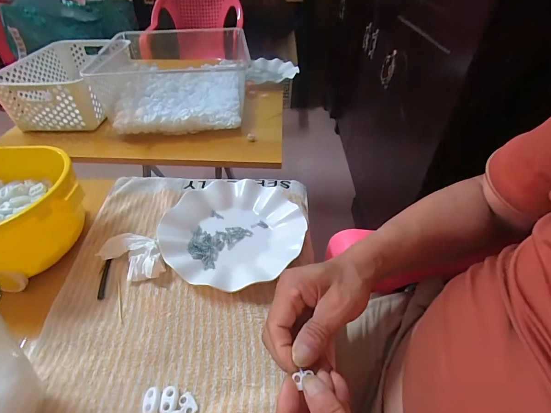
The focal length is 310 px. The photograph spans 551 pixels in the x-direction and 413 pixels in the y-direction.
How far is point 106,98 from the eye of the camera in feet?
1.905

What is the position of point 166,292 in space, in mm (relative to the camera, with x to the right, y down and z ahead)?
(-126, 98, 350)

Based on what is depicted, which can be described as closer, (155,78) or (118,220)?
(118,220)

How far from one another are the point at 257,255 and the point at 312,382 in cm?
16.3

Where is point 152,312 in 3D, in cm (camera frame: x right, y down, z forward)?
(-13.5, 11.5, 33.5)

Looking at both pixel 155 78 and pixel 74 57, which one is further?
pixel 74 57

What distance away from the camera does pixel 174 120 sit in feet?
1.908

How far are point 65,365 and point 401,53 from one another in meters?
0.802

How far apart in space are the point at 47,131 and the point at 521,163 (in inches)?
30.71

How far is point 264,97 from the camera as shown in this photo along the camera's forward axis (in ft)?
2.543

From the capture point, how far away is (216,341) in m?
0.317

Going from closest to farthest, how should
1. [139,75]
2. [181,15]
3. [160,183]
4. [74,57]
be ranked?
[160,183]
[139,75]
[74,57]
[181,15]

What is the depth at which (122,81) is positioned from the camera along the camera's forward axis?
626mm

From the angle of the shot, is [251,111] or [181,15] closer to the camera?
[251,111]

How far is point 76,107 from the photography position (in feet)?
1.857

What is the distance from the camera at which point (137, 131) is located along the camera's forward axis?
58.0 centimetres

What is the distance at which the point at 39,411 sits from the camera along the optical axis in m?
0.259

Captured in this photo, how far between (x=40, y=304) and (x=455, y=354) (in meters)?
0.431

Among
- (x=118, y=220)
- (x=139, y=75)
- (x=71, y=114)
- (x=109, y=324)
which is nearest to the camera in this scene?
(x=109, y=324)

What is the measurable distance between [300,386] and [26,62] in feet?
2.718

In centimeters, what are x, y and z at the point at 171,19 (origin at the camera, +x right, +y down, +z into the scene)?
(-48.4, -86.7, 133.6)

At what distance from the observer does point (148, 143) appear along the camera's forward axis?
58.2 centimetres

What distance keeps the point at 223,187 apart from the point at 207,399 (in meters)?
0.271
